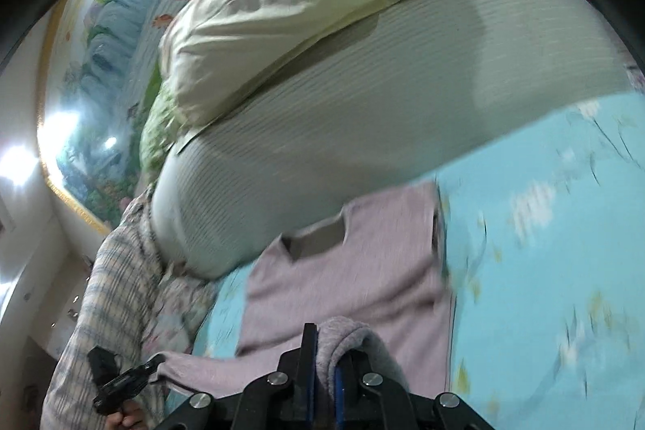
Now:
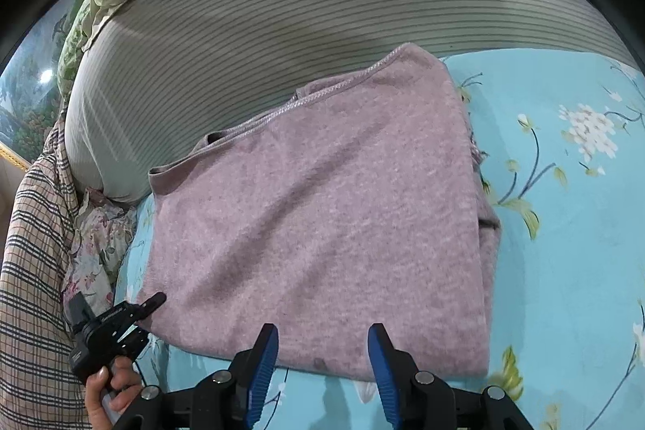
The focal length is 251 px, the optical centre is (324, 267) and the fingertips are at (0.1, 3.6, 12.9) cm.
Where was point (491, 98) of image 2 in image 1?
[463, 205]
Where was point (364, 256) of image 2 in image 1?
[373, 323]
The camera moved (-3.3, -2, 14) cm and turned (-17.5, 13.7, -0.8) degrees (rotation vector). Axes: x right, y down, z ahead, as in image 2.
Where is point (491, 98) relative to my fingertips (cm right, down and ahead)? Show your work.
Match in image 1: (463, 205)
Lens distortion: too large to triangulate
Estimated depth ~ 14.5 cm
Right of the camera ~ 14.7 cm
Down from the camera ~ -14.8 cm
Offset = (right, down, depth) - fingertips = (14.7, -14.8, 14.5) - (0.1, 3.6, 12.9) = (14.6, -18.4, 1.6) cm
If I closed now, would that point be between the fingertips? no
